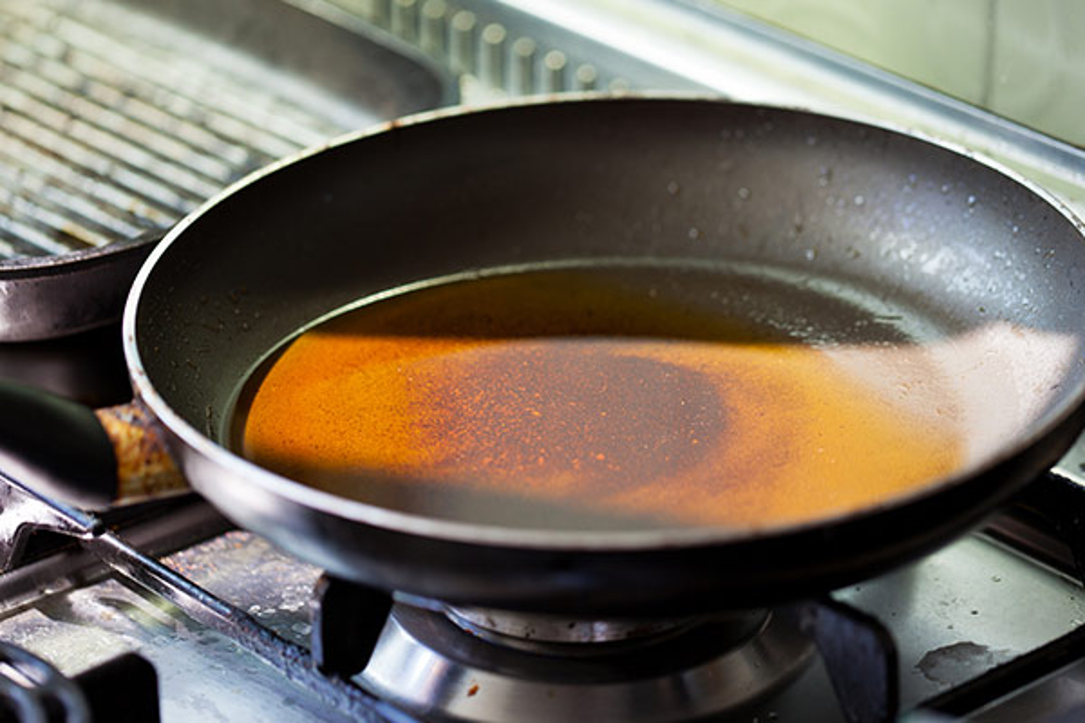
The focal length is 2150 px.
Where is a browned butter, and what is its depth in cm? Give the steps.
Position in the image: (595, 403)
Edge pixels: (243, 398), (948, 420)
Span in the image = √((948 - 243)² + (420 - 398)²) = 705 px
True span ≈ 18.9 cm
Depth = focal length × true span / span in the image = 2150 × 18.9 / 705 = 57.6 cm
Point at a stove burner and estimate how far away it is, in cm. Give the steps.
Position in the image: (557, 629)
Edge pixels: (449, 619), (745, 619)
Span in the image = 745 - 449 = 296 px
True span ≈ 7.4 cm
Depth = focal length × true span / span in the image = 2150 × 7.4 / 296 = 53.8 cm
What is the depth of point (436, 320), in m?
0.63
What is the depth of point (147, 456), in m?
0.53
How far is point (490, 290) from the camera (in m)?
0.65
